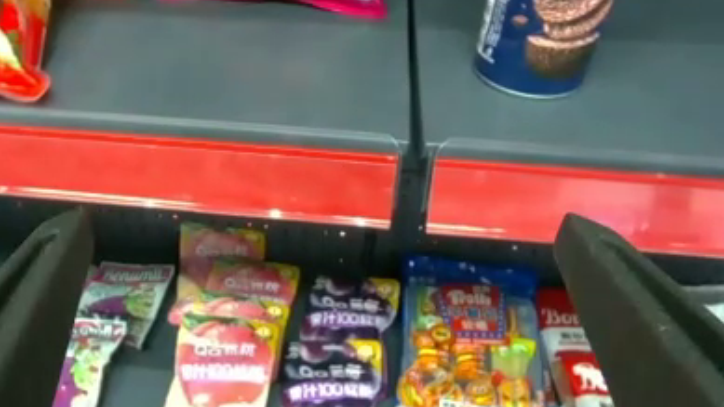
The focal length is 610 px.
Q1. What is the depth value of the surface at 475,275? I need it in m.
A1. About 0.770 m

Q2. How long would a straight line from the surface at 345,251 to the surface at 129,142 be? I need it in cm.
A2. About 46.8 cm

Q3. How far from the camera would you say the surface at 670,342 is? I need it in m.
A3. About 0.098 m

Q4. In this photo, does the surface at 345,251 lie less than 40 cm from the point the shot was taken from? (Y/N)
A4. N

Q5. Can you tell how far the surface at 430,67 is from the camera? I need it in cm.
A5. About 41.3 cm

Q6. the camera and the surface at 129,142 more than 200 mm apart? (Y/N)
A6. Y

